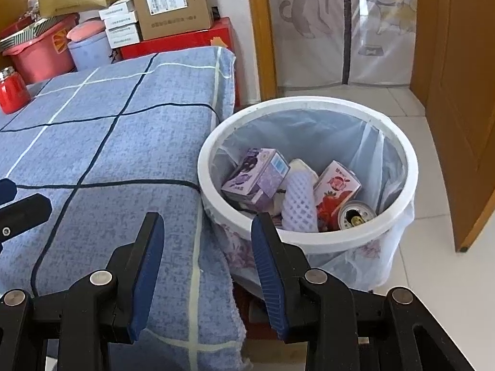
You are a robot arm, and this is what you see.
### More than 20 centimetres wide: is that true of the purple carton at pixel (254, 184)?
No.

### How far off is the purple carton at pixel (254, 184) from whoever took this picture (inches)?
13.0 inches.

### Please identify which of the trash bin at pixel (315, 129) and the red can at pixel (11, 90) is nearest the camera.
The trash bin.

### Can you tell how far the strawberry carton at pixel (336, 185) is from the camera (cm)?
34.8 centimetres.

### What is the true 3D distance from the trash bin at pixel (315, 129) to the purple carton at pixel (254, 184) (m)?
0.138 metres.

